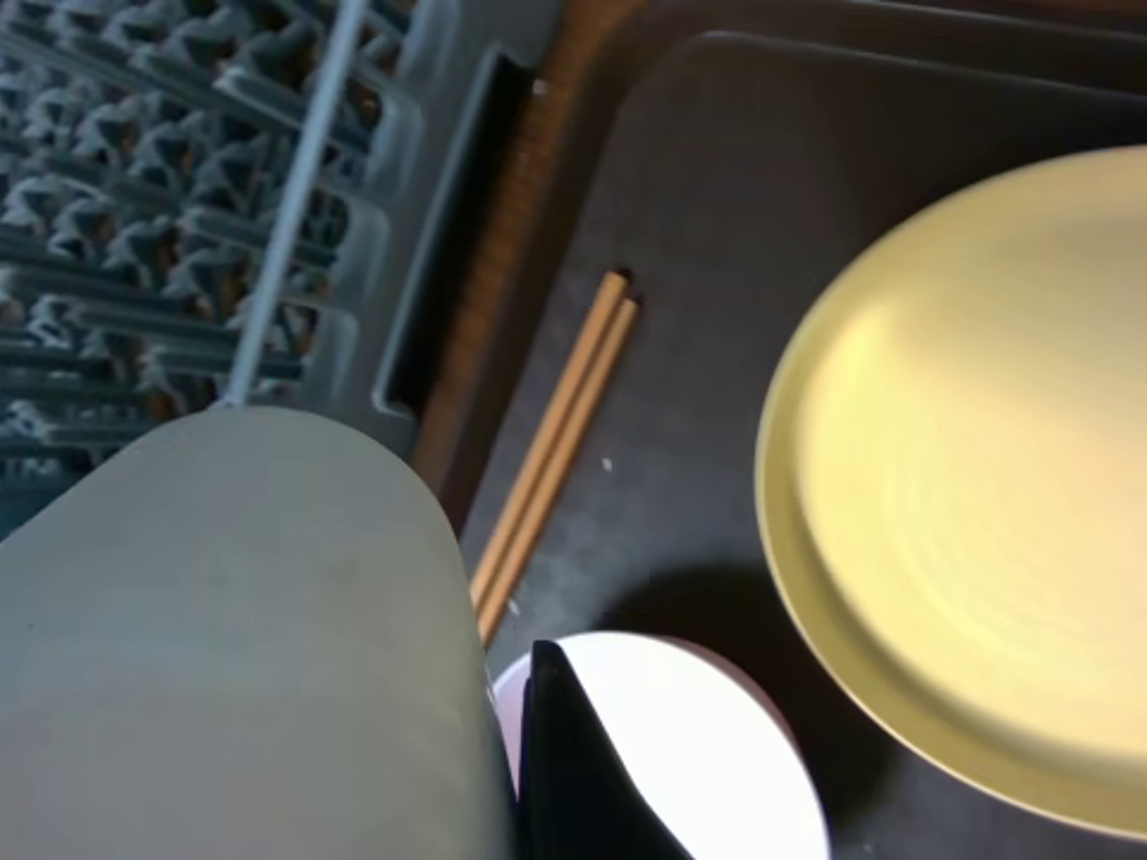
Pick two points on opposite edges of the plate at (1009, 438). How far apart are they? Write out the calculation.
Physical size ≈ 18.1 cm
Edge pixels: (1009, 175), (1009, 799)
Size in pixels = 799 - 175 = 624 px
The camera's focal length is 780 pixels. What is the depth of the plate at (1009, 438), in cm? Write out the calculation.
Distance = focal length · physical size / size in pixels = 780 · 18.1 / 624 = 22.6 cm
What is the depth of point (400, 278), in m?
0.301
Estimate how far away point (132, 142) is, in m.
0.416
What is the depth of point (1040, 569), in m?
0.232
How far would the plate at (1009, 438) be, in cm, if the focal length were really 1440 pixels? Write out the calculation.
Distance = focal length · physical size / size in pixels = 1440 · 18.1 / 624 = 41.8 cm
